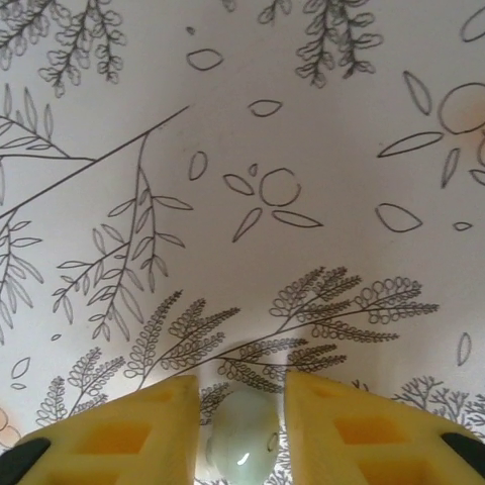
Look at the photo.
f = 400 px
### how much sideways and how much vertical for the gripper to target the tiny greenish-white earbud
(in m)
left: 0.000 m, down: 0.003 m

